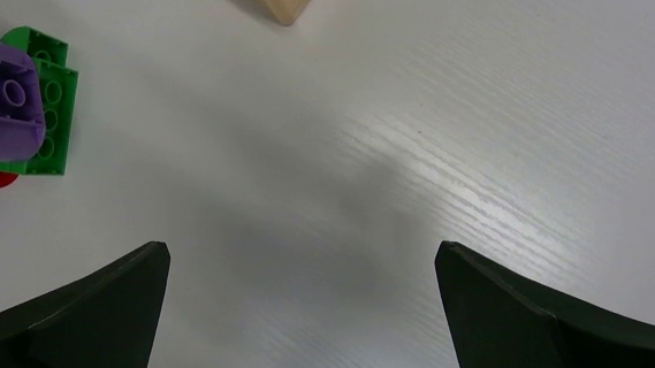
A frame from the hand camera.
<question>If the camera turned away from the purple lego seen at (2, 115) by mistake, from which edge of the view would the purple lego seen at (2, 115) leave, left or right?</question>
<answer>Left</answer>
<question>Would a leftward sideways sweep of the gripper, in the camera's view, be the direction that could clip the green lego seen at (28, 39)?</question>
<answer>Yes</answer>
